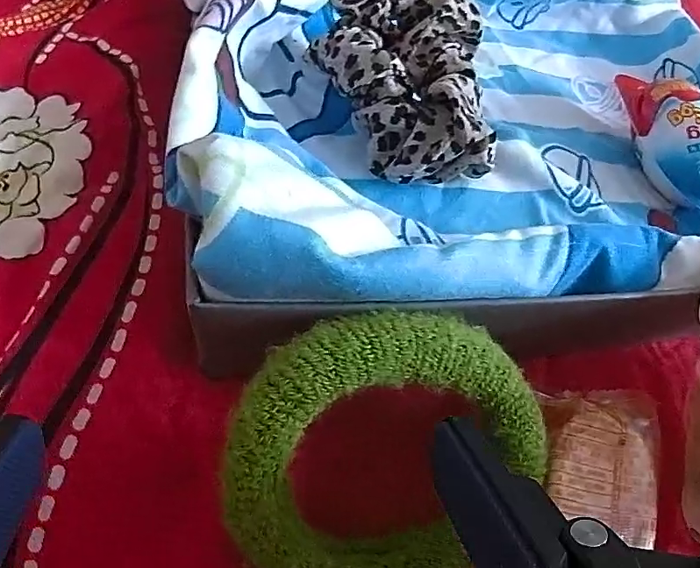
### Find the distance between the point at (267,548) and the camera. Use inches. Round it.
4 inches.

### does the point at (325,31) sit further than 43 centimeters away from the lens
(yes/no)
No.

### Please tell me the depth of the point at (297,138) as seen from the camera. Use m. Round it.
0.20 meters.

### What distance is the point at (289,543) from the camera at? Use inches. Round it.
4 inches.

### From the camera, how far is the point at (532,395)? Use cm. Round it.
13 centimeters.

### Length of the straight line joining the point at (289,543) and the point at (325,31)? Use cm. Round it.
18 centimeters.

